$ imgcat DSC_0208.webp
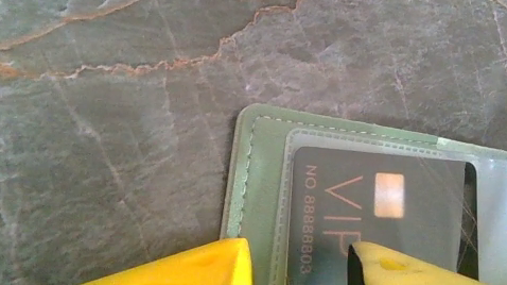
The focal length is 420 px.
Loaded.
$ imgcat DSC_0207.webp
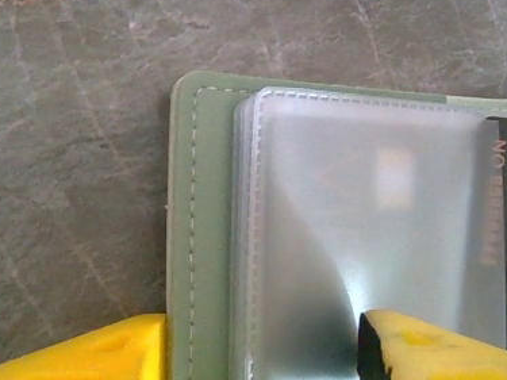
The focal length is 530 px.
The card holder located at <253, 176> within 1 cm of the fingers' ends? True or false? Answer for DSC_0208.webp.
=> False
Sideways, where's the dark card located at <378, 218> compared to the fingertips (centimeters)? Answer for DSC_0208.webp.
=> 2.3 right
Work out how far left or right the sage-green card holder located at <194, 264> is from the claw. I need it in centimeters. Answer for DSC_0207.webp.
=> 1.3 left
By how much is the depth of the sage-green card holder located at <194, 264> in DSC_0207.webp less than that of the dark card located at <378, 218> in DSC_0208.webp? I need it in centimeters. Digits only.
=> 2.1
